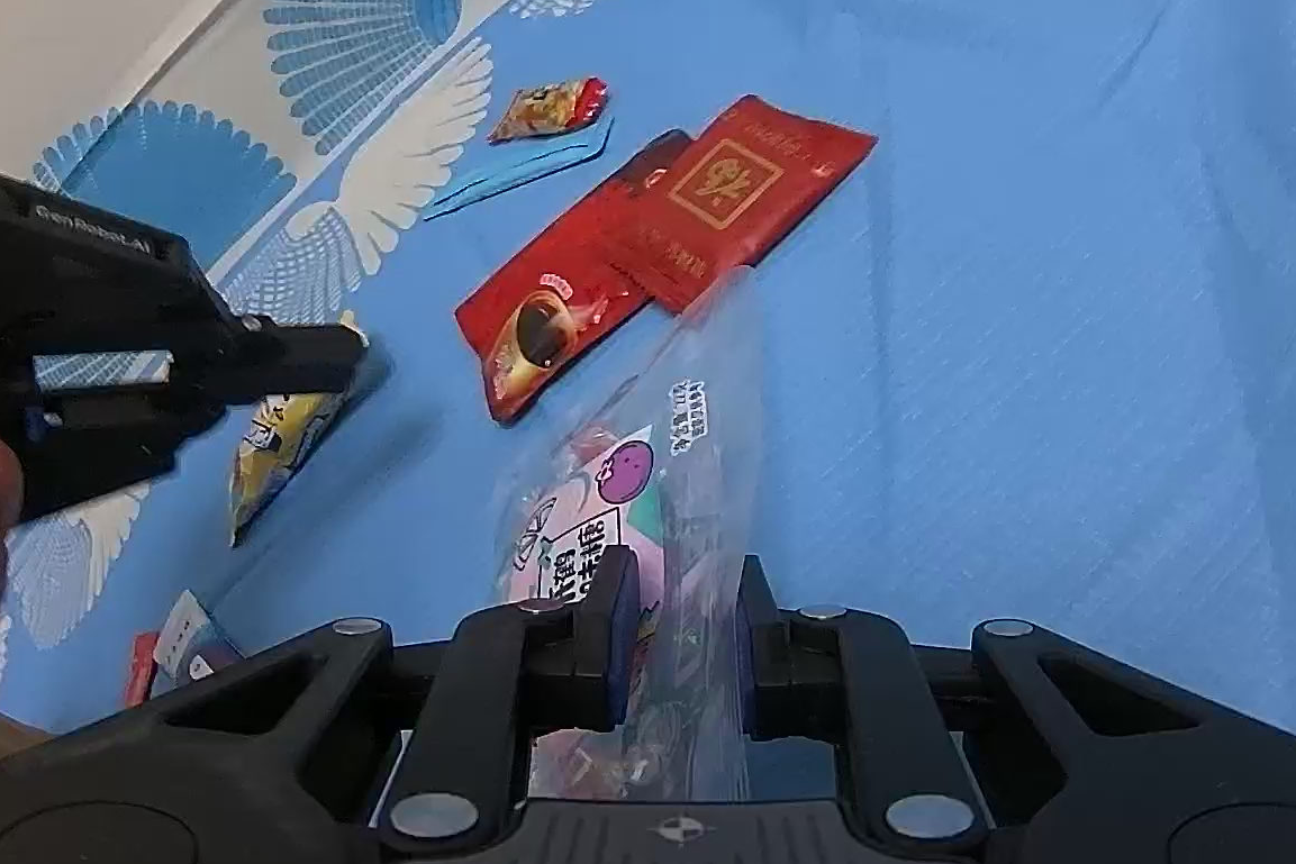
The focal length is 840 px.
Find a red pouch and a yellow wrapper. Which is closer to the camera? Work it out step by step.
Red pouch: pixel (762, 166), depth ≈ 25.2 cm
Yellow wrapper: pixel (288, 425), depth ≈ 32.4 cm
Compare the depths: 25.2 < 32.4
Closer: red pouch
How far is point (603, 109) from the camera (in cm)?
34.2
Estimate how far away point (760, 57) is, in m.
0.296
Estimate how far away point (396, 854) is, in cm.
5.3
